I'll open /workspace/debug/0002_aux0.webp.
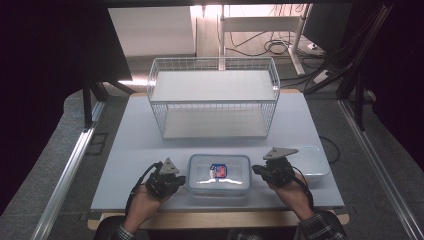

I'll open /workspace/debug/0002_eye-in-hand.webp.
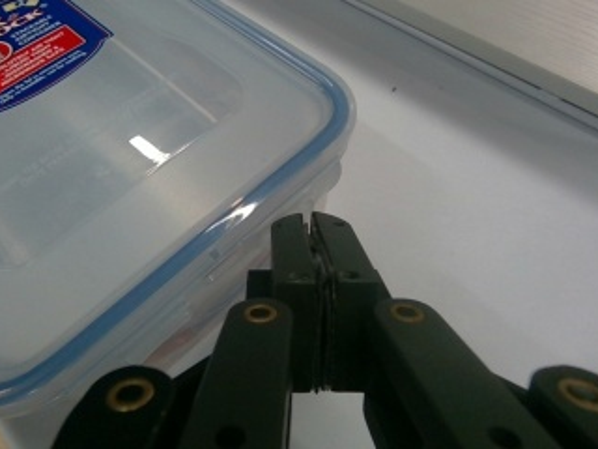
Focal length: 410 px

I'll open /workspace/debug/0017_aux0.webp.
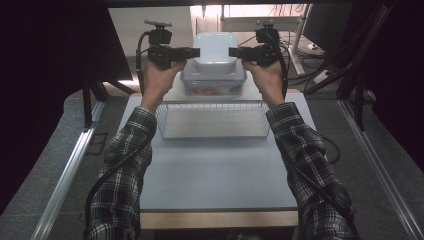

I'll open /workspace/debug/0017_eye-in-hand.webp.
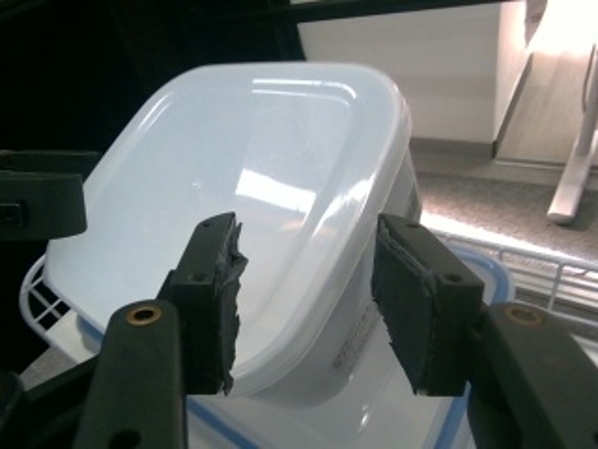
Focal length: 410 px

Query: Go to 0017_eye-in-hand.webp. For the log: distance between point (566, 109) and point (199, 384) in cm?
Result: Approximately 209.8 centimeters.
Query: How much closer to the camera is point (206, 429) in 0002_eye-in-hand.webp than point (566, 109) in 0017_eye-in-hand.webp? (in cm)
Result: 171.5 centimeters.
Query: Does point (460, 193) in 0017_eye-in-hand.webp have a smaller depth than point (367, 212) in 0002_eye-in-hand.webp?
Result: No.
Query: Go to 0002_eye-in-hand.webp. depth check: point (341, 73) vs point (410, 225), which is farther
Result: Point (341, 73).
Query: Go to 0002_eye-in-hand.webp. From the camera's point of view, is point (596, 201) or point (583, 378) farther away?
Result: Point (596, 201).
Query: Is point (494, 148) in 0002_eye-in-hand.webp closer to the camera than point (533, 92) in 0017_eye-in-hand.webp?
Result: Yes.
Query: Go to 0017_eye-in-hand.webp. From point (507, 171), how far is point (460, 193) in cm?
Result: Approximately 20.3 centimeters.
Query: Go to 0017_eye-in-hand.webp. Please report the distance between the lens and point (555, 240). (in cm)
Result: Approximately 130.8 centimeters.
